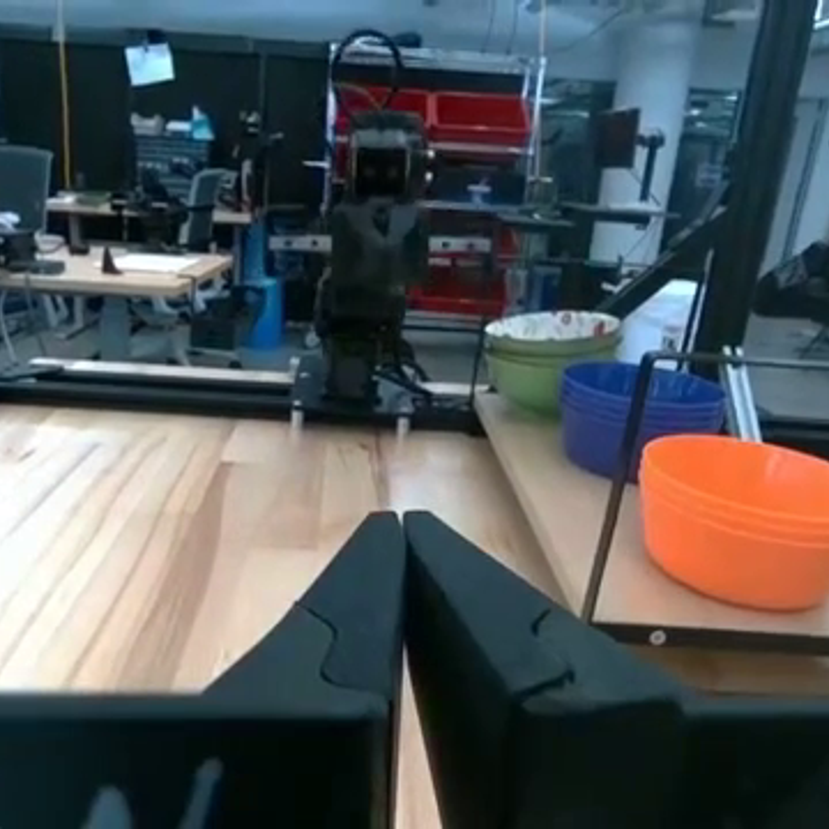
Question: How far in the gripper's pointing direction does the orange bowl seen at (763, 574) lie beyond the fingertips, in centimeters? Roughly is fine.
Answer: 23 centimeters

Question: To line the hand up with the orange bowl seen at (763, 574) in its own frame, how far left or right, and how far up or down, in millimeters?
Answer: 205 millimeters to the right and 145 millimeters down

